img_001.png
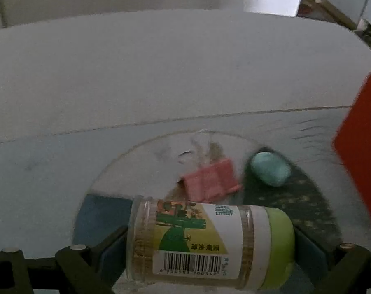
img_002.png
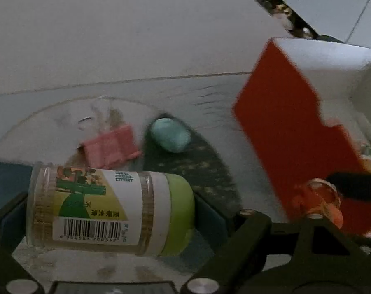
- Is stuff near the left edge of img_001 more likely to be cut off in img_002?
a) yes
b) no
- a)
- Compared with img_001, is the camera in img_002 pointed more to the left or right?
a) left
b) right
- b)
